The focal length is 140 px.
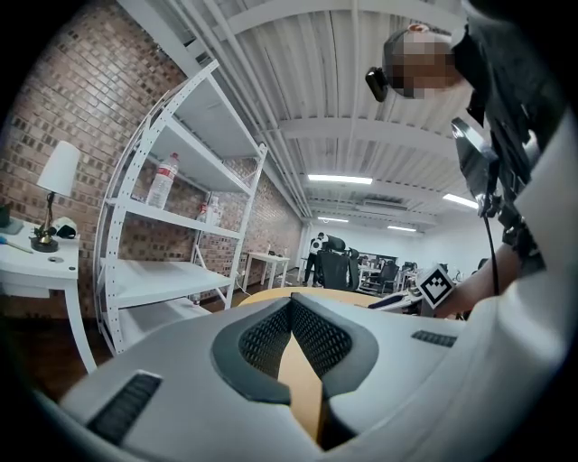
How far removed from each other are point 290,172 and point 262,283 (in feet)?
8.092

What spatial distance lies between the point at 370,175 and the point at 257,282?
3402 mm

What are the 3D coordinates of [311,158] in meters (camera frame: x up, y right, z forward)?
(1.490, 0.427, 2.564)

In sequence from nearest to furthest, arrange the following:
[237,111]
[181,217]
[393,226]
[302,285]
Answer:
[181,217], [237,111], [302,285], [393,226]

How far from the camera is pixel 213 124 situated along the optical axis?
0.828 m

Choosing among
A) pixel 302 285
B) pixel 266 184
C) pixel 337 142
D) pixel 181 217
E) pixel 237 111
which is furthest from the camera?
pixel 302 285

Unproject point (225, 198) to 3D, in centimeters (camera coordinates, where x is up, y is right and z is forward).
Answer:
(43.1, -83.6, 163.9)

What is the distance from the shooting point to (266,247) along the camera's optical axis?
2.986 metres

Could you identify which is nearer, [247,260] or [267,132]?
[267,132]

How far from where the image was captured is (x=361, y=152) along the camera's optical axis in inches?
81.41

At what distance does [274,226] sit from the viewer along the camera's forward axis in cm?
318.1

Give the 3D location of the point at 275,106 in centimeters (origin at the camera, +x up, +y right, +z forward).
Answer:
(176.3, -21.4, 152.5)

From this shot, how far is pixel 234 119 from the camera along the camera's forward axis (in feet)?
2.516

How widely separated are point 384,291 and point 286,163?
313.0cm

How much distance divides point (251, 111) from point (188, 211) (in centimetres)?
142.1

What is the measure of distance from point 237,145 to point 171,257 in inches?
48.03

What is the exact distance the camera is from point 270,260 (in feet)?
7.289

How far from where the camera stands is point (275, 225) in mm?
3256

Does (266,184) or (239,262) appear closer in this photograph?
(239,262)

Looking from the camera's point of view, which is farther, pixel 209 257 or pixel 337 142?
pixel 337 142

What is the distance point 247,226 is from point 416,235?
5211 millimetres

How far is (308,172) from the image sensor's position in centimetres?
308.0

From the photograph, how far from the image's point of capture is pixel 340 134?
1.550 meters
